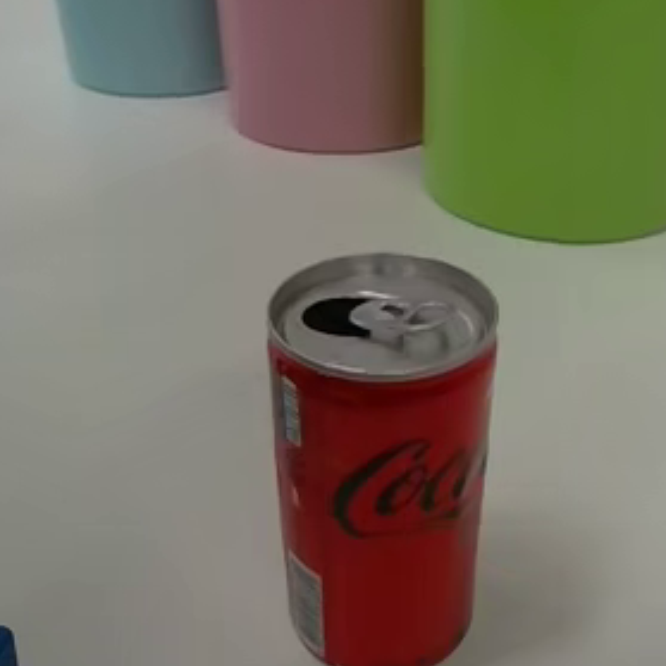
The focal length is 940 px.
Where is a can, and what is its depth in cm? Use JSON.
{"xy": [383, 464], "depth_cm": 20.6}
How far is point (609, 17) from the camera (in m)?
0.399
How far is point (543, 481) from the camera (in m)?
0.317
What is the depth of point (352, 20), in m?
0.510
